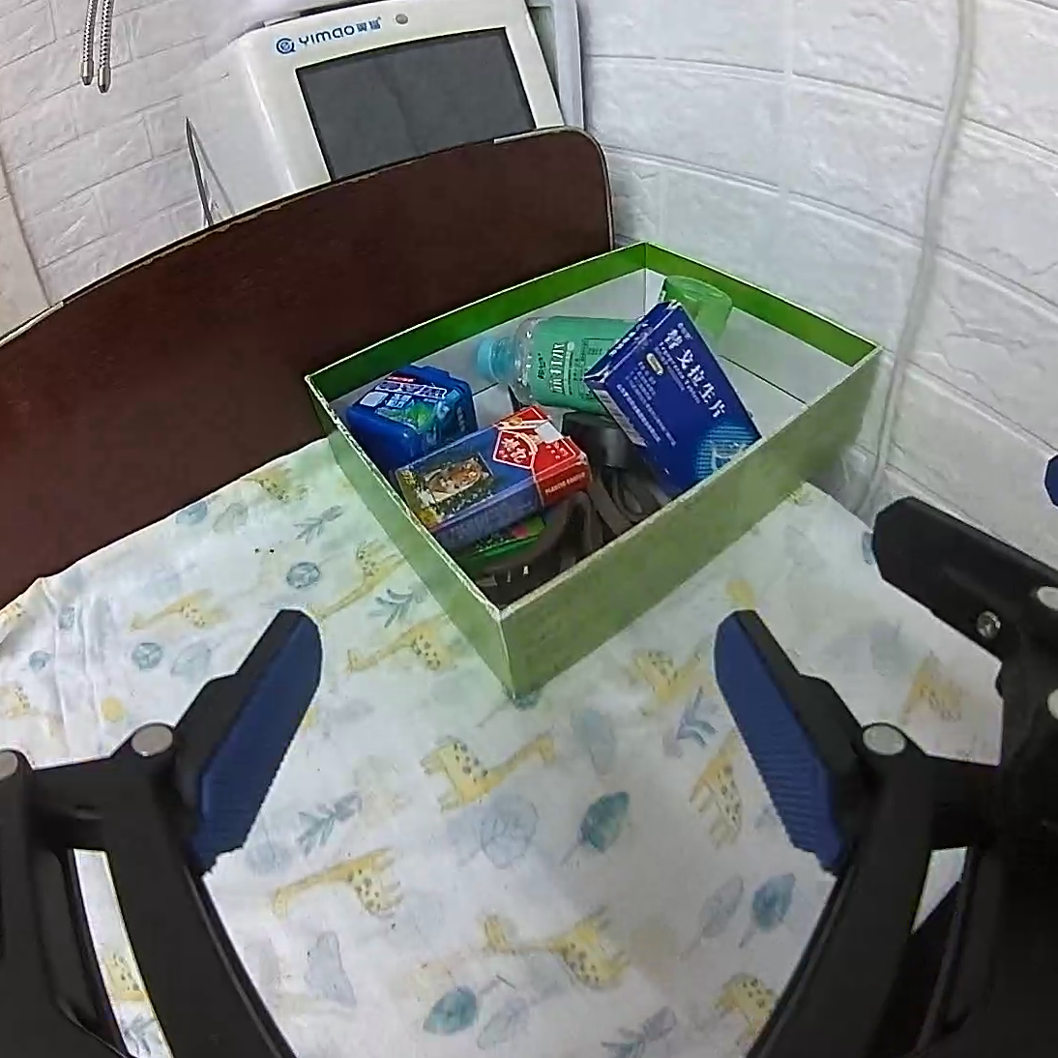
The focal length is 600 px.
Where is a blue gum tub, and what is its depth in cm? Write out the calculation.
Pixel: (412, 415)
Edges: (359, 444), (466, 383)
Size in pixels = √((466 - 359)² + (444 - 383)²) = 123 px
Actual size ≈ 6.8 cm
Depth = focal length × actual size / size in pixels = 600 × 6.8 / 123 = 33.2 cm
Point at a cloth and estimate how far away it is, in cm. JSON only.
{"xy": [426, 845], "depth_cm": 19.4}
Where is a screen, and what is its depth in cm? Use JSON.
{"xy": [407, 91], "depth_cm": 32.6}
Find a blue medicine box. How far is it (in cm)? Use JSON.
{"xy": [673, 400], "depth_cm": 27.4}
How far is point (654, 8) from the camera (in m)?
0.30
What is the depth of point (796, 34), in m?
0.24
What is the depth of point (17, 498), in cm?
23.6
